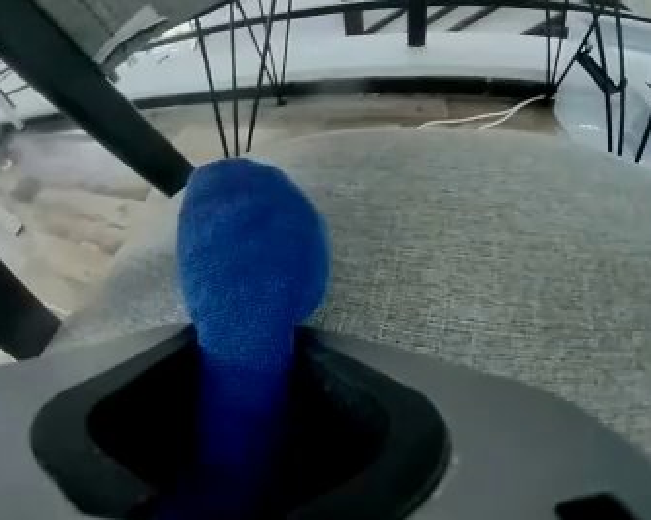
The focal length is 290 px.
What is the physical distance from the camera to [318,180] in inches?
6.39

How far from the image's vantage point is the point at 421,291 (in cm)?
12.4

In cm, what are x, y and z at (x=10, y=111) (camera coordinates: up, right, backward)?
(93.8, -219.7, -114.1)

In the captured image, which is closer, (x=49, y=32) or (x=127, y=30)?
(x=49, y=32)

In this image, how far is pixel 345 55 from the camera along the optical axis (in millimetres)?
852

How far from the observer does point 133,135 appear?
0.511ft

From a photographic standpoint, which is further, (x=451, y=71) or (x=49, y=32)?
(x=451, y=71)

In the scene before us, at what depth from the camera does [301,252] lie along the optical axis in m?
0.11

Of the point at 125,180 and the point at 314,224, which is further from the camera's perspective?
the point at 125,180

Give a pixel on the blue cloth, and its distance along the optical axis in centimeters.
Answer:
(252, 244), 10.0 centimeters

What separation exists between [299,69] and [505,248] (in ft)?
3.15

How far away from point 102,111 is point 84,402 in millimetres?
165

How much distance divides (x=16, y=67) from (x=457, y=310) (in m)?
0.23

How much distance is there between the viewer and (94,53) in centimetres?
10.4

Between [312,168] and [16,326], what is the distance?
19.6 centimetres

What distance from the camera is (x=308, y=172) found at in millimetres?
166

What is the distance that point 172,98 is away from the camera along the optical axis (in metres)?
0.94

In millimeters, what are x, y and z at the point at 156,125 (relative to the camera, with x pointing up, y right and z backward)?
(516, -654, -948)
